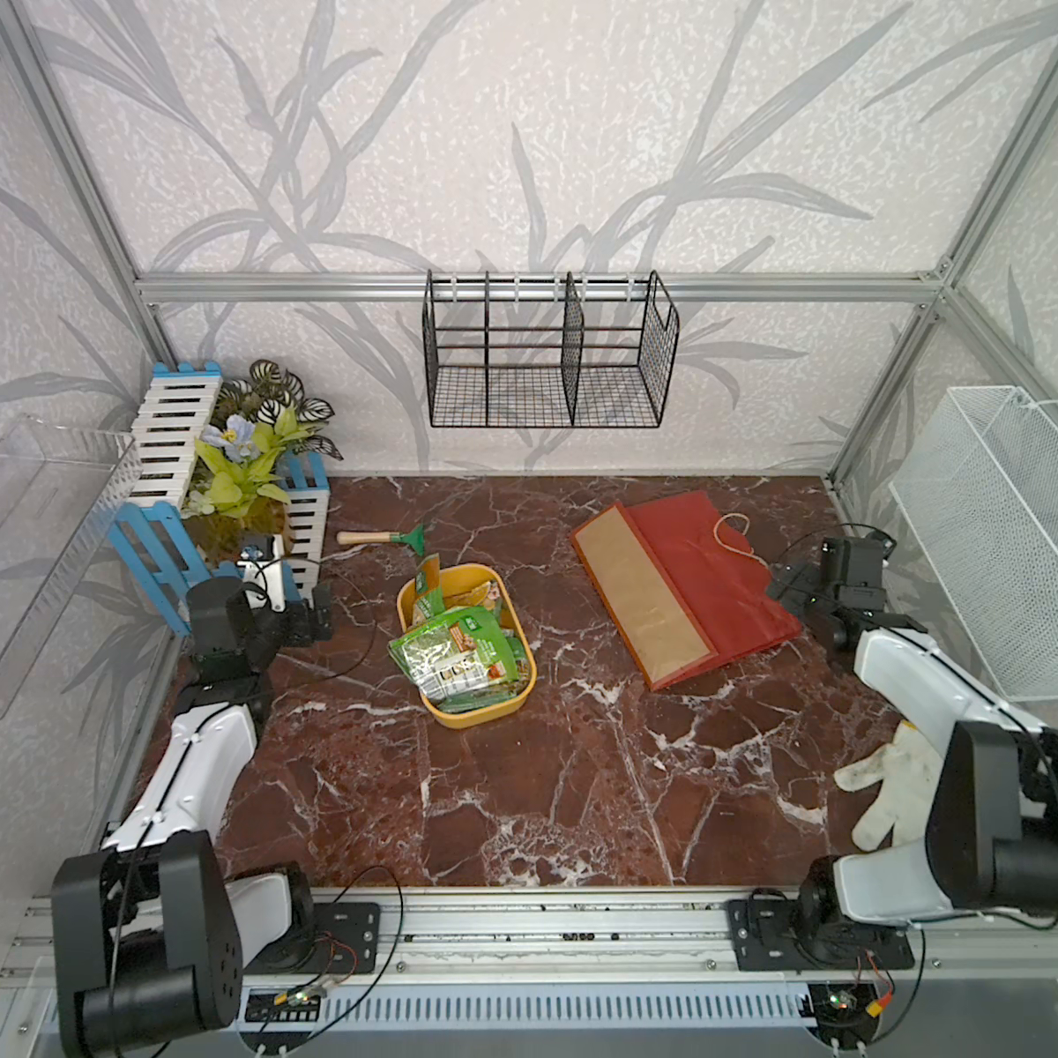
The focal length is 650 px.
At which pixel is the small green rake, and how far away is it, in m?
(417, 540), 1.161 m
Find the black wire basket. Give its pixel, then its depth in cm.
(497, 351), 107.8 cm
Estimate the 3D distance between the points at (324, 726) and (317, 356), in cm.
59.0
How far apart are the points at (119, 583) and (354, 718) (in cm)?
40.8
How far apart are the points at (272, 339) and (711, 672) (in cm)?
86.5
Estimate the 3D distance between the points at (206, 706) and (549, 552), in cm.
64.5
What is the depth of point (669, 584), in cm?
101.2
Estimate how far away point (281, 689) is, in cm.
95.8
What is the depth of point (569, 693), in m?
0.957
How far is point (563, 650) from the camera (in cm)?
100.2
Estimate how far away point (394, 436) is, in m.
1.215
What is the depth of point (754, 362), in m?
1.100
